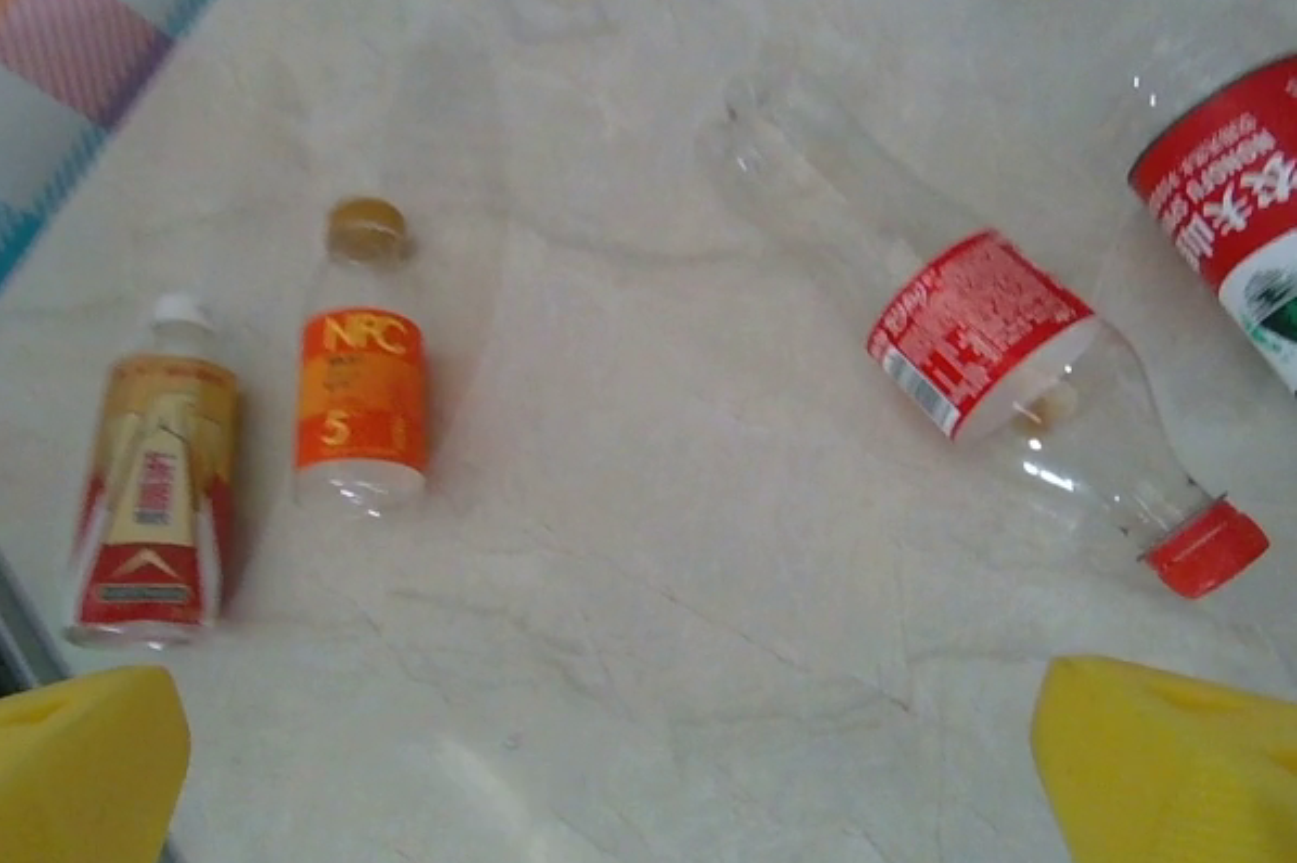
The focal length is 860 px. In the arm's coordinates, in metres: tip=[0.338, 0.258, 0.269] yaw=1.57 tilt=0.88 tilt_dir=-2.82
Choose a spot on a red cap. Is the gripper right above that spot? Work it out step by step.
Red cap: at (1217, 545)
Going straight down, the gripper lands at: (848, 704)
Error right in the picture ≈ 0.114 m
Error up in the picture ≈ 0.043 m
Picture right, in the arm's axes = (cos(yaw), sin(yaw)) = (cos(1.57), sin(1.57)) = (0.001, 1.000)
Picture up, in the arm's axes = (-sin(yaw), cos(yaw)) = (-1.000, 0.001)
Move = error right * picture right + error up * picture up = 0.114 * (0.001, 1.000) + 0.043 * (-1.000, 0.001) = (-0.043, 0.114) m
New position = tip + move = (0.338, 0.258) + (-0.043, 0.114) = (0.295, 0.372) m
Length of the move = sqrt((-0.043)^2 + 0.114^2) = 0.122 m
Lined up (within 0.02 m)? 0.122 >= 0.02, so no
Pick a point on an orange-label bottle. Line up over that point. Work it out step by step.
Orange-label bottle: at (365, 352)
Going straight down, the gripper lands at: (848, 704)
Error right in the picture ≈ -0.190 m
Error up in the picture ≈ 0.151 m
Picture right, in the arm's axes = (cos(yaw), sin(yaw)) = (cos(1.57), sin(1.57)) = (0.001, 1.000)
Picture up, in the arm's axes = (-sin(yaw), cos(yaw)) = (-1.000, 0.001)
Move = error right * picture right + error up * picture up = -0.190 * (0.001, 1.000) + 0.151 * (-1.000, 0.001) = (-0.151, -0.190) m
New position = tip + move = (0.338, 0.258) + (-0.151, -0.190) = (0.187, 0.068) m
Length of the move = sqrt((-0.151)^2 + (-0.190)^2) = 0.243 m
Lined up to begin with (within 0.02 m)? 0.243 >= 0.02, so no
